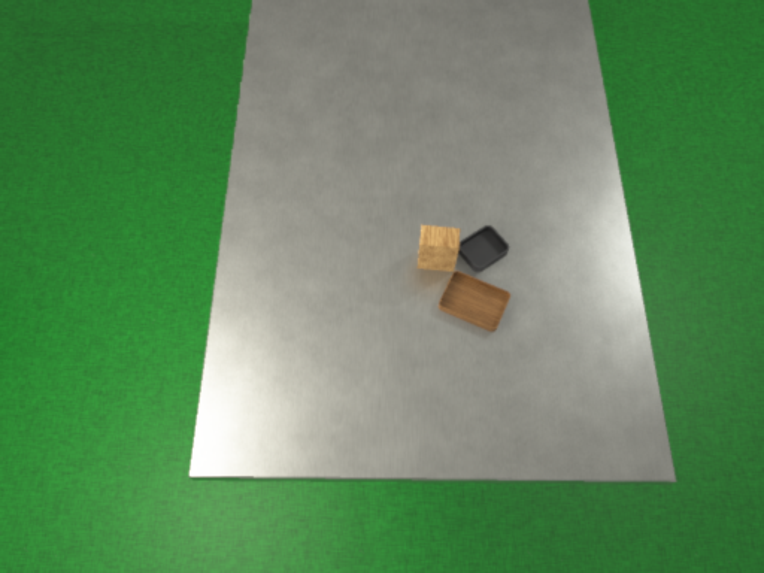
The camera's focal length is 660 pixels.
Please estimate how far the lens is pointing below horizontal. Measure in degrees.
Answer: 64°
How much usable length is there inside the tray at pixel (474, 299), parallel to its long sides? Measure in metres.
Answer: 0.10 m
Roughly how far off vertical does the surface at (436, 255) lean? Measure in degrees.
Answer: 0°
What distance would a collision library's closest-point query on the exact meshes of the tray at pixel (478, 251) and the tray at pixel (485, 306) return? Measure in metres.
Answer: 0.02 m
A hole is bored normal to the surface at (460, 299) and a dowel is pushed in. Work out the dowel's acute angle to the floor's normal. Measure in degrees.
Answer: 0°
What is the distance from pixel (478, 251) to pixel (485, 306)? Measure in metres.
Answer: 0.10 m
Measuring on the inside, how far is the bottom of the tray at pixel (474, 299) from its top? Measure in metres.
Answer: 0.01 m
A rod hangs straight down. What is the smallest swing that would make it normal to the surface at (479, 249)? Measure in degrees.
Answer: 0°
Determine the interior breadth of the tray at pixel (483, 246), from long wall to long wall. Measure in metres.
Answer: 0.06 m
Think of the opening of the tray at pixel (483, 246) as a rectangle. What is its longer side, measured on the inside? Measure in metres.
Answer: 0.07 m
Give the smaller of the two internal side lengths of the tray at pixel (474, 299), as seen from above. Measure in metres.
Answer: 0.07 m
